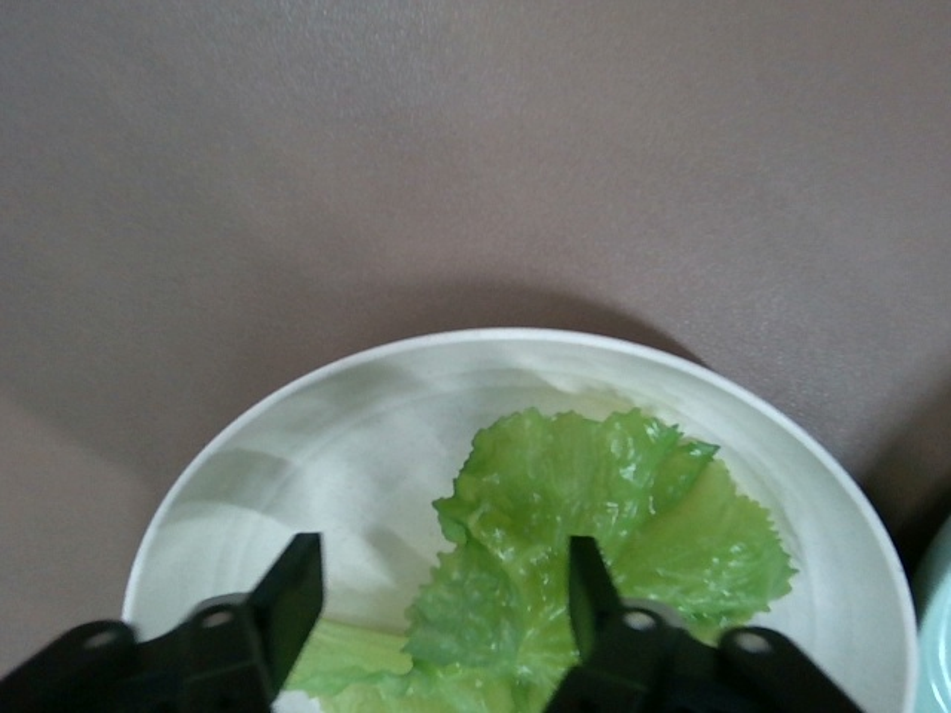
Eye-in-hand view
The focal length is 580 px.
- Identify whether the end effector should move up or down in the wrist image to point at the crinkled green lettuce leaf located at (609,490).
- Up
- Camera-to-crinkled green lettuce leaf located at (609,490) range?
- 6 in
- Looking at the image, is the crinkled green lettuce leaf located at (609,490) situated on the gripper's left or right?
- Right
